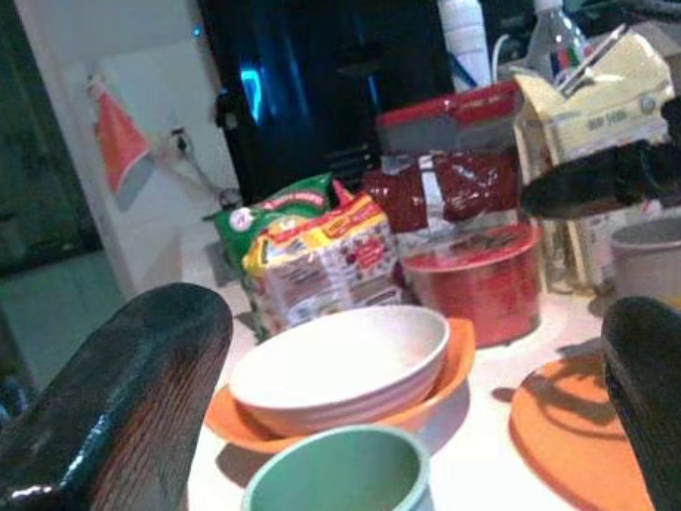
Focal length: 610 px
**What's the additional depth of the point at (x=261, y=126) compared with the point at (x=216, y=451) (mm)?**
roughly 227 mm

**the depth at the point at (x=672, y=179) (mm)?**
roughly 254 mm

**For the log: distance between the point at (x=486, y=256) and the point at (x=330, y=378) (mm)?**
roughly 172 mm

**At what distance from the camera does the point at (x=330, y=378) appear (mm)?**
roughly 484 mm

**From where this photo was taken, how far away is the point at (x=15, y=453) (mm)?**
roughly 60 mm

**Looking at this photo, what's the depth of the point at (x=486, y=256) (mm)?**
roughly 525 mm

